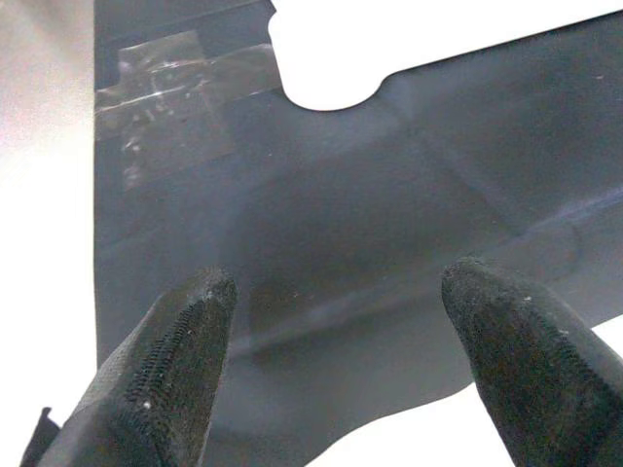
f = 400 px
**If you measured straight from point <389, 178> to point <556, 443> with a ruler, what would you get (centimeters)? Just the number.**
18.9

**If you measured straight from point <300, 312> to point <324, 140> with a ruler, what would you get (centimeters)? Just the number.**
11.6

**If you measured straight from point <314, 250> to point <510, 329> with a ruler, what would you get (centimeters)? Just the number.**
14.9

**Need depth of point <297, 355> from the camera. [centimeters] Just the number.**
19.3

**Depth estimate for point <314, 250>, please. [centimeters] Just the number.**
21.8

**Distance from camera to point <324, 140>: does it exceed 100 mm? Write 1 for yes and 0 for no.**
1

